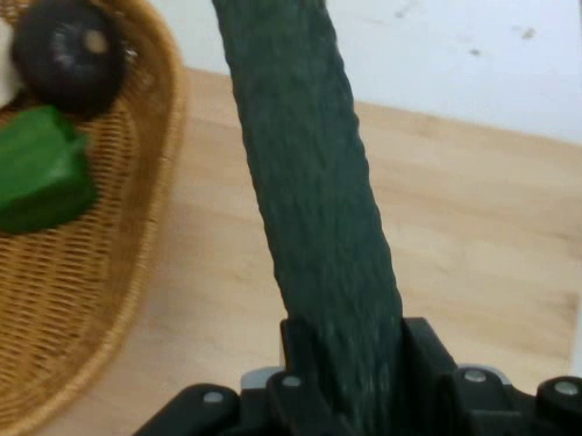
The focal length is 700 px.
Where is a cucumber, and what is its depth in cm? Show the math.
Position in the image: (318, 222)
Edge pixels: (268, 244), (380, 217)
Span in pixels = sqrt((380 - 268)^2 + (244 - 217)^2) = 115 px
True span: about 3.2 cm
Distance = focal length * true span / span in pixels = 700 * 3.2 / 115 = 19.5 cm
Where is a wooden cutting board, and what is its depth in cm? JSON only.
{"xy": [475, 233], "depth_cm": 49.6}
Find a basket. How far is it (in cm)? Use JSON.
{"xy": [21, 337], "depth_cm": 47.8}
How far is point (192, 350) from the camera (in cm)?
47.1
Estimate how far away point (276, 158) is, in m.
0.196
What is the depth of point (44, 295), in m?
0.488
